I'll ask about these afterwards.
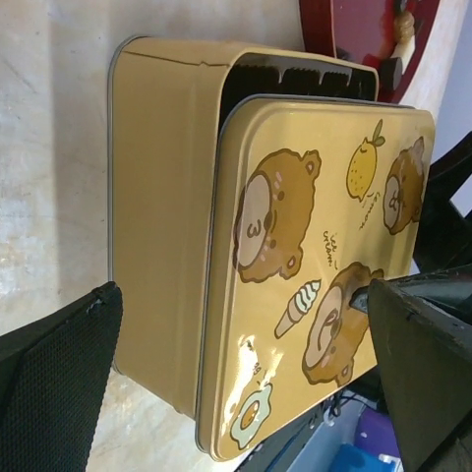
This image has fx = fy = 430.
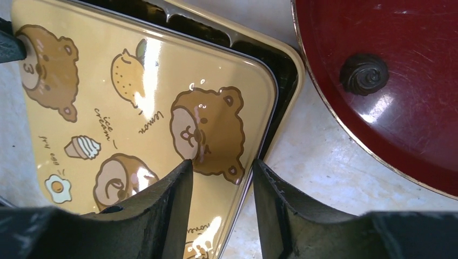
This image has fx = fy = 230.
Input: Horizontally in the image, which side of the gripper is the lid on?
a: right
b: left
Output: b: left
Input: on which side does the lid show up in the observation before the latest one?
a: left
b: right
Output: b: right
